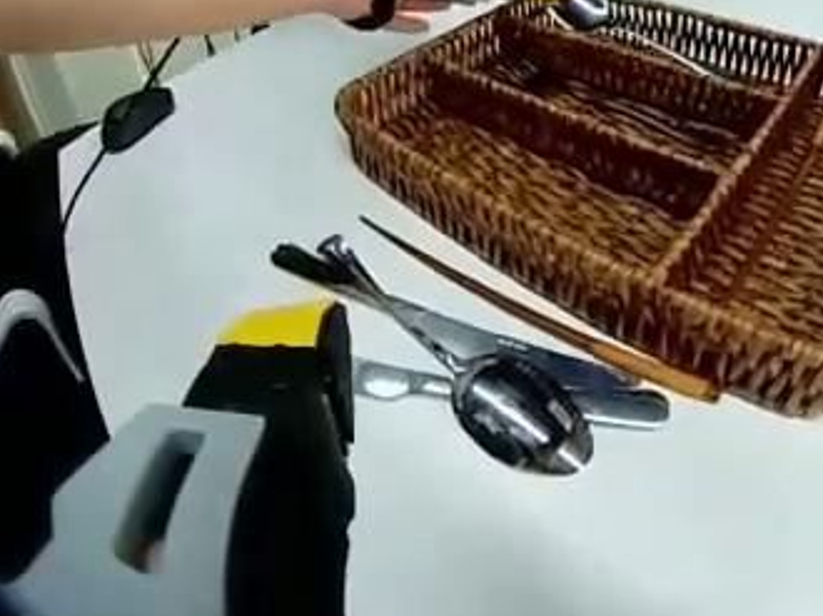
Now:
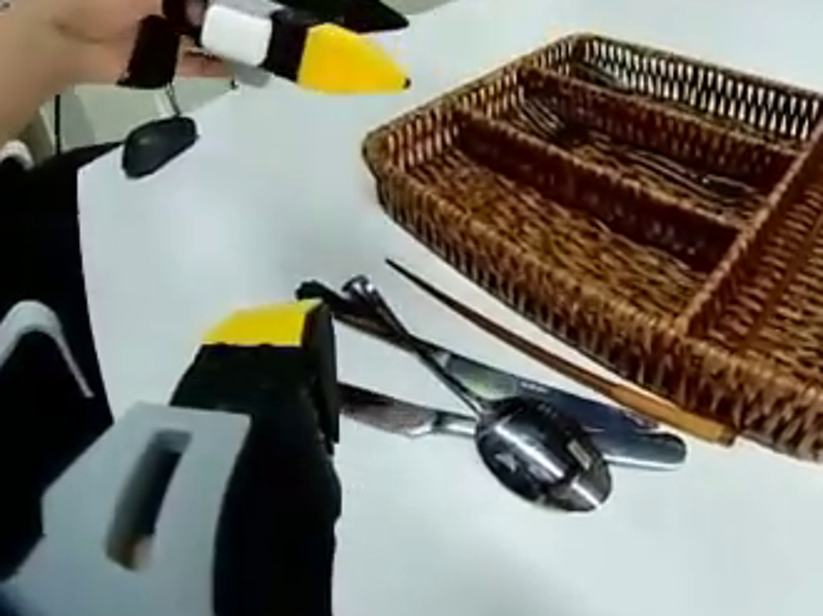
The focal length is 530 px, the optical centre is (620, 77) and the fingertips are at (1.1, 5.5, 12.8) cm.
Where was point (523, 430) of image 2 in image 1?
[501, 390]
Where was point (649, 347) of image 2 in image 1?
[628, 299]
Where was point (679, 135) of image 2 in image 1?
[658, 82]
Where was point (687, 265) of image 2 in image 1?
[667, 213]
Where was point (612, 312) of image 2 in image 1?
[586, 263]
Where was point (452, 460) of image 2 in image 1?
[431, 423]
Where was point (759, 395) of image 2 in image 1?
[743, 348]
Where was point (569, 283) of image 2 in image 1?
[543, 232]
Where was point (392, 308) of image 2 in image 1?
[366, 266]
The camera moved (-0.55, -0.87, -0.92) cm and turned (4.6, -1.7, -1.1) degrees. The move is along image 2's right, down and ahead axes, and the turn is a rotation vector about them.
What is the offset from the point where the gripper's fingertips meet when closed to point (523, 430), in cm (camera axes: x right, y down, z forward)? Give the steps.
In image 1: (501, 390)
Lens distortion: too large to triangulate
Depth by eye ≈ 20.0 cm
Right of the camera ≈ -4.4 cm
Down from the camera ≈ 16.2 cm
From the fingertips = (right, down, depth) - fingertips = (-4.4, 16.2, 20.0) - (1.1, 5.5, 12.8) = (-5.5, 10.7, 7.2) cm
Would the fingertips close on that exact spot? no
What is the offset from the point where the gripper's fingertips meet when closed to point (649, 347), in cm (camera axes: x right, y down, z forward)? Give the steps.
In image 1: (628, 299)
Lens distortion: too large to triangulate
Depth by eye ≈ 20.8 cm
Right of the camera ≈ 1.3 cm
Down from the camera ≈ 11.7 cm
From the fingertips = (right, down, depth) - fingertips = (1.3, 11.7, 20.8) - (1.1, 5.5, 12.8) = (0.2, 6.2, 8.0) cm
Would the fingertips close on that exact spot? no
